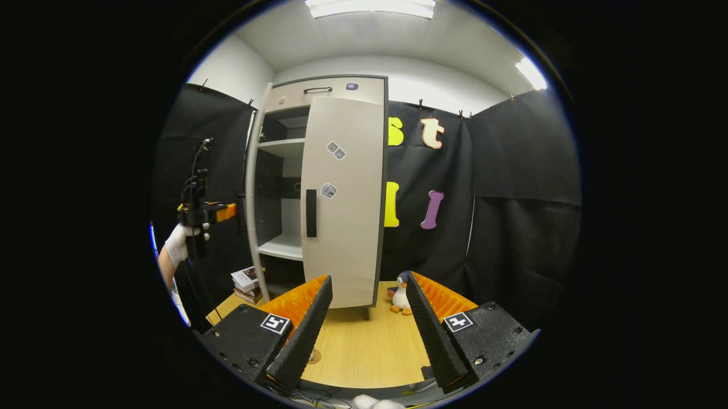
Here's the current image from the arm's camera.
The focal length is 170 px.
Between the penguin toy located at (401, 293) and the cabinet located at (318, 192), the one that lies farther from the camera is the penguin toy.
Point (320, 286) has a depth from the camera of 5.2 inches.
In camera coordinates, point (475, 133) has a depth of 40.3 inches.
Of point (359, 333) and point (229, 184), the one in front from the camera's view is point (359, 333).
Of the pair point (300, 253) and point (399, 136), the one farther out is point (399, 136).
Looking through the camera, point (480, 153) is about 40.5 inches away.
